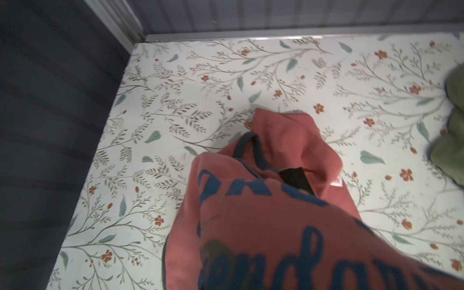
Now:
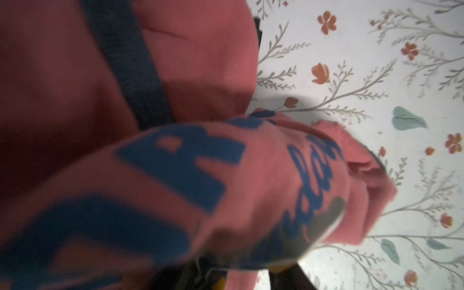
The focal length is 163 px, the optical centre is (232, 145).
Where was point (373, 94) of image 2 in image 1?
[347, 143]
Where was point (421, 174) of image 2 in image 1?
[383, 191]
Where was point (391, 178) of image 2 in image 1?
[361, 190]
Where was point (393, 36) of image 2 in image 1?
[358, 115]
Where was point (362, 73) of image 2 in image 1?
[339, 132]
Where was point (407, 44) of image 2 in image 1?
[367, 119]
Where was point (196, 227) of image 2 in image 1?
moved
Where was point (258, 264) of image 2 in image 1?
moved
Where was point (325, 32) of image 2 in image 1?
[318, 113]
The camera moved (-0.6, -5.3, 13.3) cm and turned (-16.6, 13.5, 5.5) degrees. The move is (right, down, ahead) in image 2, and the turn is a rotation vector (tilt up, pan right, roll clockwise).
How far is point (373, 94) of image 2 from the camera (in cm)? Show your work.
Same point in image 1: (347, 143)
Lens distortion: small
Without the rotation = (347, 143) rotated by (16.6, -13.5, -5.5) degrees = (298, 89)
Shift in x = 298 - 373 = -75 px
Pixels from centre = 298 - 232 = 66 px
Depth = (focal length * move right - pixels from centre * move ahead) / shift = (163 * (-0.6) - 66 * 13.3) / (-75) = (-97.8 - 877.8) / (-75) = -975.6 / (-75) = 13.0 cm
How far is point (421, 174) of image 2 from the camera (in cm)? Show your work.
Same point in image 1: (383, 191)
Lens distortion: small
Without the rotation = (383, 191) rotated by (16.6, -13.5, -5.5) degrees = (322, 129)
Shift in x = 322 - 421 = -99 px
Pixels from centre = 322 - 232 = 90 px
Depth = (focal length * move right - pixels from centre * move ahead) / shift = (163 * (-0.6) - 90 * 13.3) / (-99) = (-97.8 - 1197) / (-99) = -1294.8 / (-99) = 13.1 cm
